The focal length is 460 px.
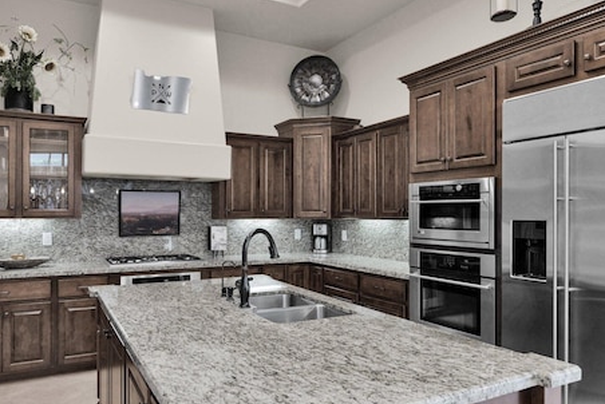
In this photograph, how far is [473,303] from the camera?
321 cm

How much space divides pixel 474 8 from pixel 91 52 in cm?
366

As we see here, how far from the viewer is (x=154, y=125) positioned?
430 cm

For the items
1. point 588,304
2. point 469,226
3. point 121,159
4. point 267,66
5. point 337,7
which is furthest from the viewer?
point 267,66

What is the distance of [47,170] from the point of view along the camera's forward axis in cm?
402

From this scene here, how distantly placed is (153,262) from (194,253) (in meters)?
0.79

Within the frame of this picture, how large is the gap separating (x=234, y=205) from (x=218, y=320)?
10.2 feet

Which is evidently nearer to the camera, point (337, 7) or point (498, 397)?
point (498, 397)

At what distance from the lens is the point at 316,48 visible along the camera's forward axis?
236 inches

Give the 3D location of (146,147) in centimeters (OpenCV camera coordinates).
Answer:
(-146, -50, 419)

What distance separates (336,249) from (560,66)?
11.2 feet

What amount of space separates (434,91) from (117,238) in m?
3.33

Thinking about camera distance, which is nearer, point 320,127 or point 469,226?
point 469,226

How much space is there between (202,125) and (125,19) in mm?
1208

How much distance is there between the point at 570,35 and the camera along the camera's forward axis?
8.88 feet

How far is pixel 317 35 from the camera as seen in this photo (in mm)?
5541

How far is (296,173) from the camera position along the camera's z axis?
526cm

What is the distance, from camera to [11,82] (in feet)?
12.9

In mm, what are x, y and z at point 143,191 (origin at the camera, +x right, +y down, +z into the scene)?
(-1697, -105, 4769)

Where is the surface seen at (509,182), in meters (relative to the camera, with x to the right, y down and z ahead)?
(1.28, -0.12, 2.97)

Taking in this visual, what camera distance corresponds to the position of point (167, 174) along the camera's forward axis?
4.31 meters

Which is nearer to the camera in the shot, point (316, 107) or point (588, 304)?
point (588, 304)

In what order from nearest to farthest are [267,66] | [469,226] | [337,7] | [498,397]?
[498,397]
[469,226]
[337,7]
[267,66]
